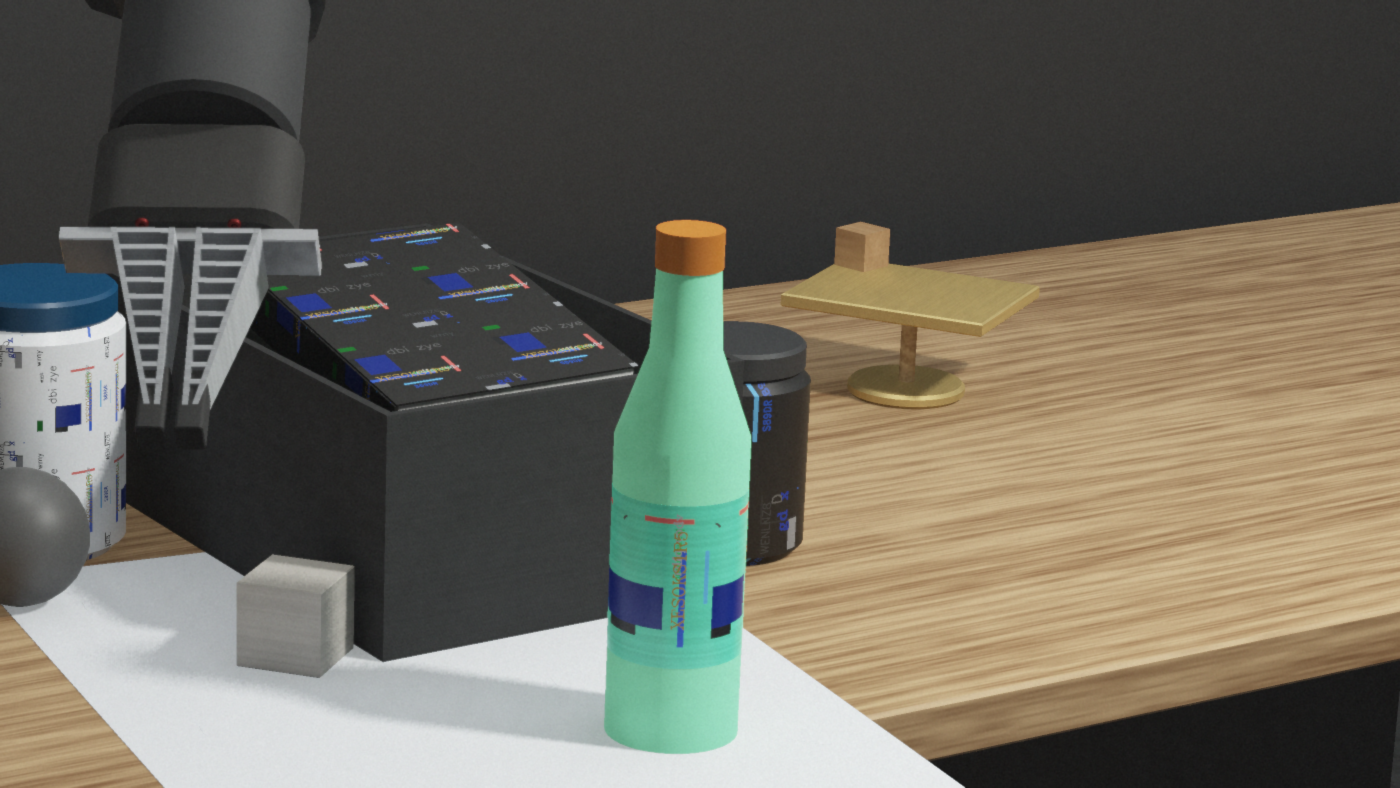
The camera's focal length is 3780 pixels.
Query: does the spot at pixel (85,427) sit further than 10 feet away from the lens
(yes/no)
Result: no
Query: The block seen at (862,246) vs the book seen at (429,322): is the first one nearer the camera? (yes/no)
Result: no
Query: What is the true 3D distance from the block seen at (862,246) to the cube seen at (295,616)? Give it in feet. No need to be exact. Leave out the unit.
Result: 2
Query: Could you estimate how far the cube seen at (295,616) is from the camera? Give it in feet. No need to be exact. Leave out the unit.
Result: 6
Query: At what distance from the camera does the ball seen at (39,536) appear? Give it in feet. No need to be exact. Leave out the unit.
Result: 6
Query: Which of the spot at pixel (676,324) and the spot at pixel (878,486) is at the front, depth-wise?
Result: spot at pixel (676,324)
